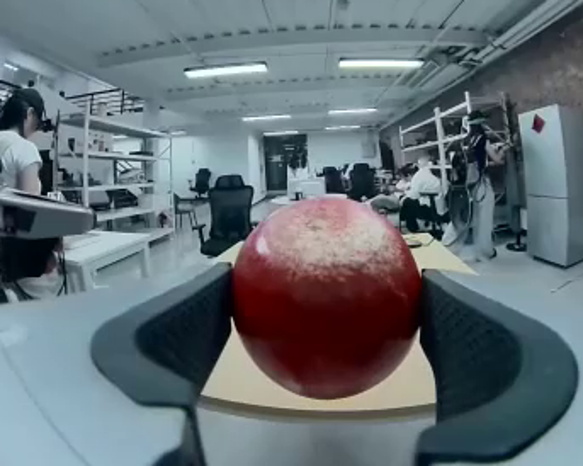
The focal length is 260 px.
The apple @ (328, 296) has a depth from the camera of 0.08 m.
The surface at (225, 169) appears at a camera distance of 5.07 m.
Along the camera's viewing axis, the surface at (524, 133) is 1.69 m out.
In this image, the depth of the surface at (252, 153) is roughly 5.01 m.
Seen from the camera, the surface at (541, 213) lies at a depth of 1.73 m.
Between the surface at (126, 21) and the surface at (497, 67), the nearer to the camera turns out to be the surface at (126, 21).
In this image, the depth of the surface at (192, 181) is roughly 5.18 m.
